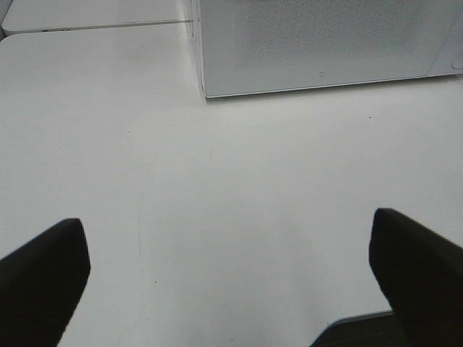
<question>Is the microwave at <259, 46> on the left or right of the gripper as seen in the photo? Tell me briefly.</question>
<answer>Hmm, right.</answer>
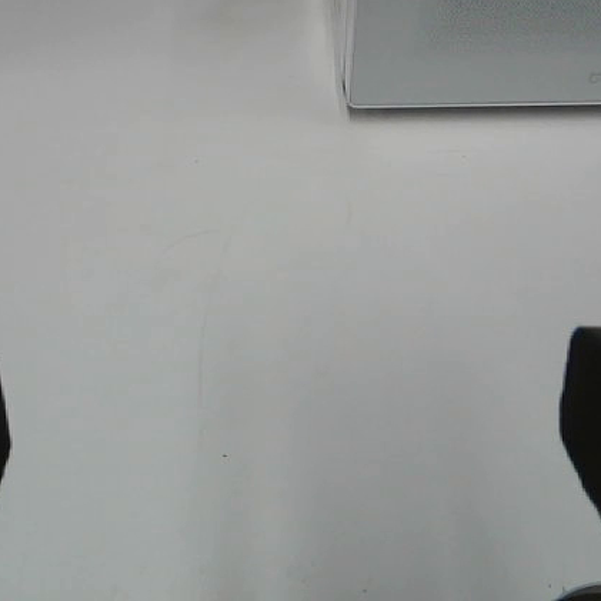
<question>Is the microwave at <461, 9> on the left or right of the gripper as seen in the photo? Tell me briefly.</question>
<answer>Hmm, right.</answer>
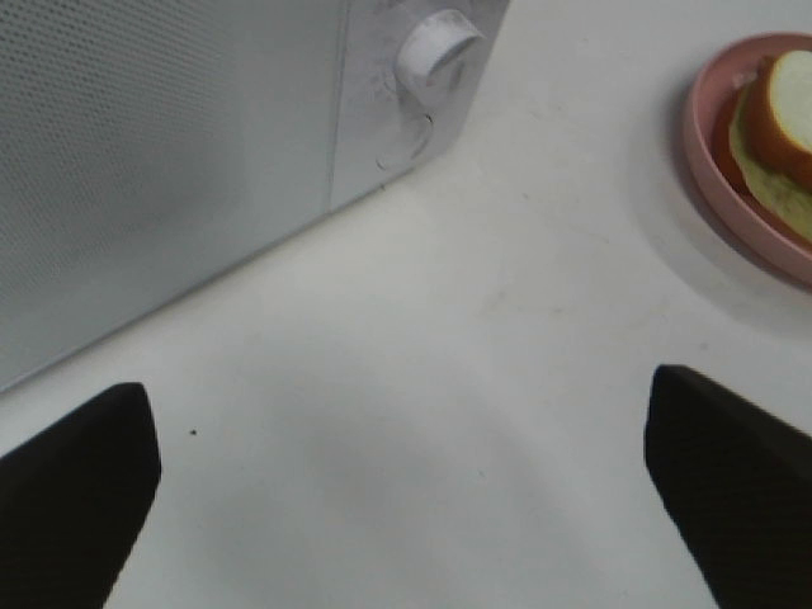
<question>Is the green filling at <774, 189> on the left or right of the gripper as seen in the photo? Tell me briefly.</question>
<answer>Hmm, right.</answer>
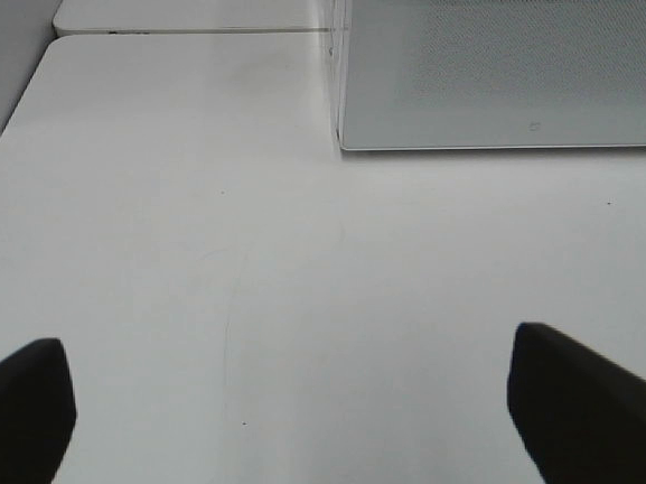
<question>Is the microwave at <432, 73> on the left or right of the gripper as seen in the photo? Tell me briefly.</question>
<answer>Hmm, right.</answer>
